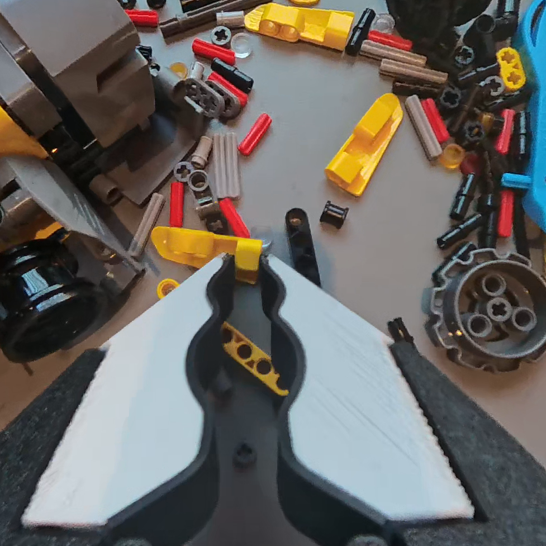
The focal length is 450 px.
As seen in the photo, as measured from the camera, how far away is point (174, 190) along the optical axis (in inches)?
6.17

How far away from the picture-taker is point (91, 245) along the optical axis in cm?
12.5

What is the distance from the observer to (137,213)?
0.160 meters

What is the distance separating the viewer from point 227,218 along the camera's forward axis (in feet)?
0.509

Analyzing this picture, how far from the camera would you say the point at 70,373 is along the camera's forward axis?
8.5 centimetres

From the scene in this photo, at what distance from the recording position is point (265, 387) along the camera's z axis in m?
0.149

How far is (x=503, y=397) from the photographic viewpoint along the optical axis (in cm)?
14.9

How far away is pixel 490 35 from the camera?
166 millimetres
